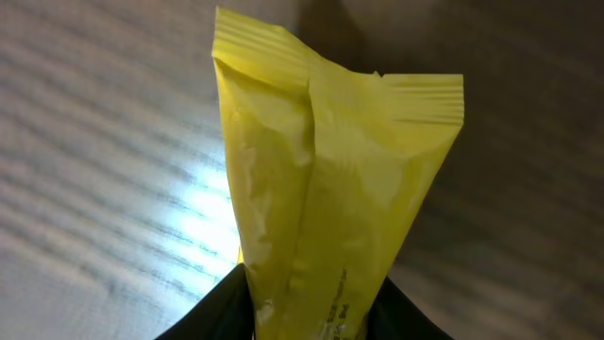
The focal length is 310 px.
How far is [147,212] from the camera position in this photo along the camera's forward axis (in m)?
0.108

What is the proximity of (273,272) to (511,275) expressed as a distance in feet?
0.292

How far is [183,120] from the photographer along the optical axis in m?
0.097

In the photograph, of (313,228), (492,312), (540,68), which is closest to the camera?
(313,228)

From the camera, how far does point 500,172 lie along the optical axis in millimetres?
96

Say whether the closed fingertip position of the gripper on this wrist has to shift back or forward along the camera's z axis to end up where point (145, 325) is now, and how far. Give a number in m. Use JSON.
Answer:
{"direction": "forward", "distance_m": 0.028}

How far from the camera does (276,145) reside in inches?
2.40

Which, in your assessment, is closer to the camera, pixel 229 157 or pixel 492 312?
pixel 229 157

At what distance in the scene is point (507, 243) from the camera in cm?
10.3

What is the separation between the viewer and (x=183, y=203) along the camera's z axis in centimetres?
10.6

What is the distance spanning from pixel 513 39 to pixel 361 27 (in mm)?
43

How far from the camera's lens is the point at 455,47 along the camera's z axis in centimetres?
8.6

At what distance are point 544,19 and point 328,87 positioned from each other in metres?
0.068

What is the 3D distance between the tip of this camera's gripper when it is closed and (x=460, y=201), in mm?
57

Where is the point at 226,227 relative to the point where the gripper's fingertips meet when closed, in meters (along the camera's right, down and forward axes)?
(-0.026, -0.014, 0.012)

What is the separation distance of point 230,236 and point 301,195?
0.056 meters

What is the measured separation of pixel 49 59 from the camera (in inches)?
3.71

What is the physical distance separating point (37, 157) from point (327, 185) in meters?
0.106

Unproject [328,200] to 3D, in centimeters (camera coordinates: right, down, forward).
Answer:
(0.5, 0.6, 6.3)

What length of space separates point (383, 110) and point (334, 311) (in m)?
0.048

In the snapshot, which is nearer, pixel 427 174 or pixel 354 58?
pixel 427 174

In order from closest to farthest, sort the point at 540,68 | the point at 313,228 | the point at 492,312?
the point at 313,228 < the point at 540,68 < the point at 492,312

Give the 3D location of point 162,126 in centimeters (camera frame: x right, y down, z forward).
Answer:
(-4.6, -1.4, 9.8)

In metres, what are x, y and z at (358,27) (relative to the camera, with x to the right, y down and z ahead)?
(0.015, -0.040, 0.086)

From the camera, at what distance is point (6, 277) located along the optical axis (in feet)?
0.394

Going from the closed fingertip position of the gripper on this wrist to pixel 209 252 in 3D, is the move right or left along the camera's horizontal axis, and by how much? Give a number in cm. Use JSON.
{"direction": "left", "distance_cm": 3.4}

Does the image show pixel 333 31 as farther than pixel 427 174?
Yes
